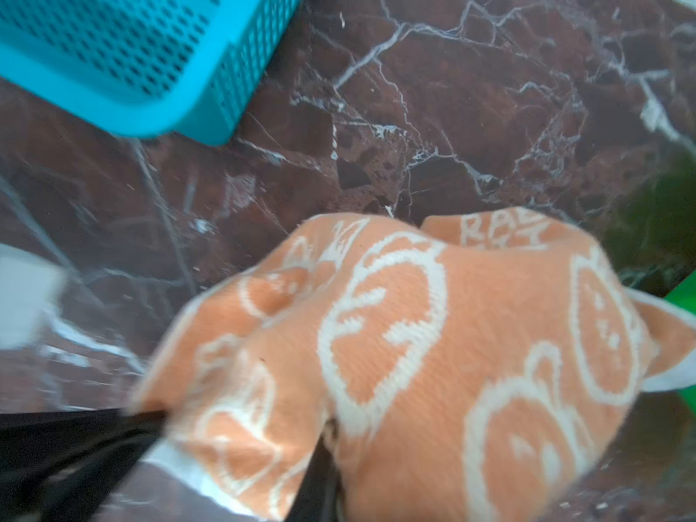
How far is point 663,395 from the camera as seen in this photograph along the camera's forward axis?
0.235m

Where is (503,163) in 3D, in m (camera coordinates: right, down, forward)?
(0.132, -0.077, 0.248)

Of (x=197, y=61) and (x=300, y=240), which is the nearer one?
(x=197, y=61)

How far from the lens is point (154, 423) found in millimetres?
166

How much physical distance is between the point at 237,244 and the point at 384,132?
0.493 feet

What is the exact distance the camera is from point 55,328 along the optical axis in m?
0.235

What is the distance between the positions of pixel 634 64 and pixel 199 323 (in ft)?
1.311

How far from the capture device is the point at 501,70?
0.831 ft

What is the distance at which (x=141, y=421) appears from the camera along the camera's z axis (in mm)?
159

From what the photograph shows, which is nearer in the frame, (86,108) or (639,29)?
(86,108)

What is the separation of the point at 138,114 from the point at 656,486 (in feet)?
1.394

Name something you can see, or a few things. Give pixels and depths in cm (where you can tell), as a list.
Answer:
- orange towel (443, 361)
- teal basket (126, 113): 13.9 cm

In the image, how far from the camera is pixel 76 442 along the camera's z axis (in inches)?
5.14

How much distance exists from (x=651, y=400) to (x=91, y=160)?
1.617ft

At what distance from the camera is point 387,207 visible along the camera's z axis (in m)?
0.244

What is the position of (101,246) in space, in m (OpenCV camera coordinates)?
(-0.199, -0.011, 0.240)

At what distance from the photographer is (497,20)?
0.257 m

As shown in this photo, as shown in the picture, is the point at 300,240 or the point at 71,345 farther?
the point at 71,345
